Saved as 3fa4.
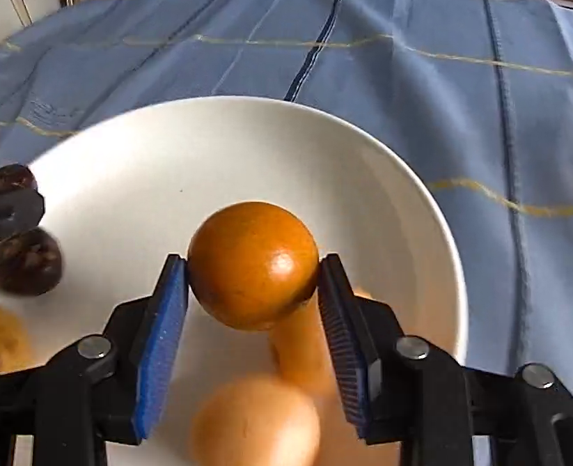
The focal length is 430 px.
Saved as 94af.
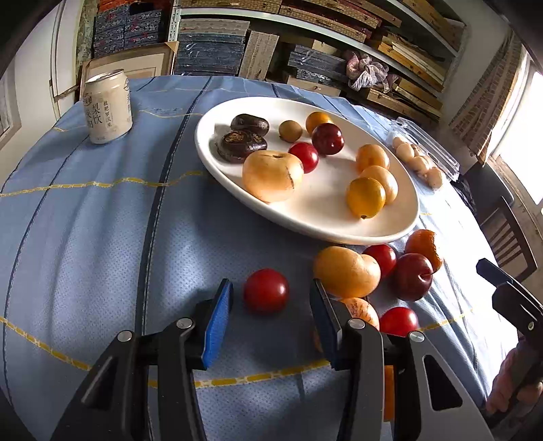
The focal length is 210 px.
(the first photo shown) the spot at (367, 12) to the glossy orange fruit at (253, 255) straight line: 35 cm
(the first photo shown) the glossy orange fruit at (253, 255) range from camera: 11 cm
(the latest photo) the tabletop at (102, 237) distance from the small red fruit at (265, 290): 13 cm
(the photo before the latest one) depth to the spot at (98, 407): 6 cm
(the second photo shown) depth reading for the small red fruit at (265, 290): 11 cm
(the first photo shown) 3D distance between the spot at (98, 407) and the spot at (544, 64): 38 cm
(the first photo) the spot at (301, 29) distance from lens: 37 cm
